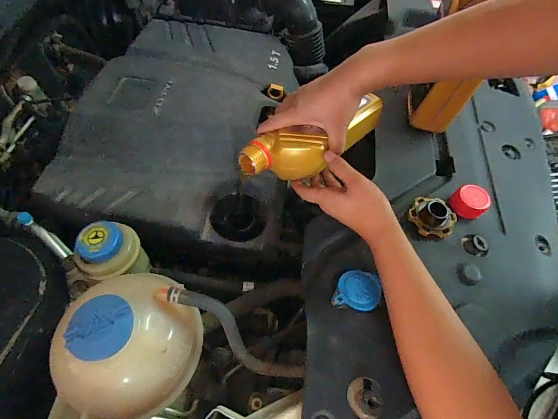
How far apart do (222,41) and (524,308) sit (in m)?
0.761

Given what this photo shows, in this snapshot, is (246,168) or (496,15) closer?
(496,15)

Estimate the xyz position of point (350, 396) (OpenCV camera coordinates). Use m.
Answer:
(0.071, 0.188, 0.310)

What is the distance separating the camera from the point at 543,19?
0.295 m

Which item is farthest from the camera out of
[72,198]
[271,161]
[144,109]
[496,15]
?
[144,109]

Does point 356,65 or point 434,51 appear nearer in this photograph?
point 434,51

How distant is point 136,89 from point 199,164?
0.204 meters

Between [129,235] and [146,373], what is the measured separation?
20.8 centimetres

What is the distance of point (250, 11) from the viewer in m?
0.774

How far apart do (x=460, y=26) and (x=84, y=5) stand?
92.6 centimetres

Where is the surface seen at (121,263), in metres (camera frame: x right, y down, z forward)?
(-0.221, 0.075, 0.421)

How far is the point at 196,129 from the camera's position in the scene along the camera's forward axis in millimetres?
545

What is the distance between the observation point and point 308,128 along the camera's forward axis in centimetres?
43.8

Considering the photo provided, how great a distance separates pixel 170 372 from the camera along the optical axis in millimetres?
323

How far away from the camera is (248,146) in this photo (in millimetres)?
438

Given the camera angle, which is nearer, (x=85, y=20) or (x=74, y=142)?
(x=74, y=142)

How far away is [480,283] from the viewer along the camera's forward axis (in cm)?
40.8

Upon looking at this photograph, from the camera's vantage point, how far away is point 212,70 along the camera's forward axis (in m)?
0.653

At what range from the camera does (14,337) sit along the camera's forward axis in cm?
34.7

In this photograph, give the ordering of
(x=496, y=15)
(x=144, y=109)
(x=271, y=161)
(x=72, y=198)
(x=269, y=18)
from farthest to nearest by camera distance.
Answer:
(x=269, y=18), (x=144, y=109), (x=72, y=198), (x=271, y=161), (x=496, y=15)

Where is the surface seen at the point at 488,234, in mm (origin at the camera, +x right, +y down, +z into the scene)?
(301, 36, 454)

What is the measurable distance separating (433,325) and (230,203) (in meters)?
0.368

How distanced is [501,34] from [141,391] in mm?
510
